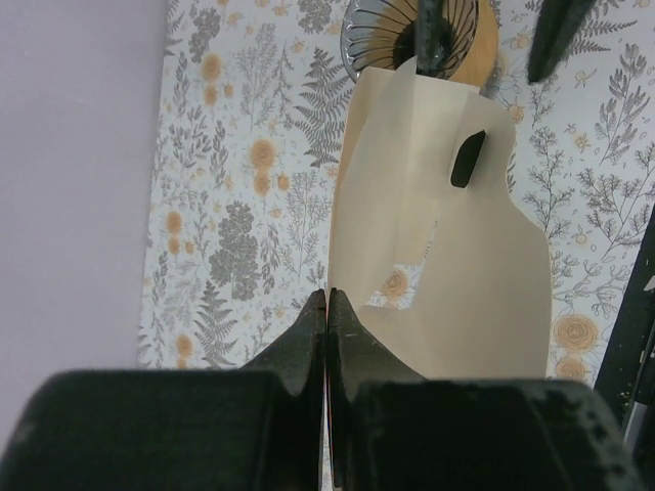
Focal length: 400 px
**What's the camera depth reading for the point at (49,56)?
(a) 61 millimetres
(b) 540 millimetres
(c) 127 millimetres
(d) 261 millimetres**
(b) 540 millimetres

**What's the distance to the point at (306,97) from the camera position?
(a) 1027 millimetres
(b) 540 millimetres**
(b) 540 millimetres

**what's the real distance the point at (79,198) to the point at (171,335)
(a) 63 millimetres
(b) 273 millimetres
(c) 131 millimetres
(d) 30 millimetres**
(b) 273 millimetres

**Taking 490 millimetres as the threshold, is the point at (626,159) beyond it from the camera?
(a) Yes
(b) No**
(b) No

